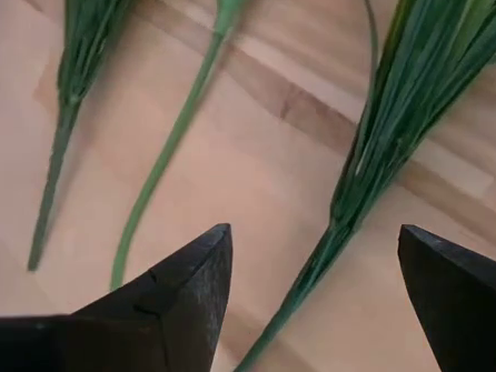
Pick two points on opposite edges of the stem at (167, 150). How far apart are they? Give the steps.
Actual size ≈ 14.2 cm
Edges: (110, 284), (218, 34)
Size in pixels = √((218 - 110)² + (284 - 34)²) = 272 px
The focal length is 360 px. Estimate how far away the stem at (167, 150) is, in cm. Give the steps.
Distance from the camera = focal length × actual size / size in pixels = 360 × 14.2 / 272 = 18.8 cm
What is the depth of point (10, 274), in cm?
22.3
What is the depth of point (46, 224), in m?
0.210
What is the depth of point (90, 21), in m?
0.182
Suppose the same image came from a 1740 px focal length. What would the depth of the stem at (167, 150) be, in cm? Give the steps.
Distance from the camera = focal length × actual size / size in pixels = 1740 × 14.2 / 272 = 90.8 cm
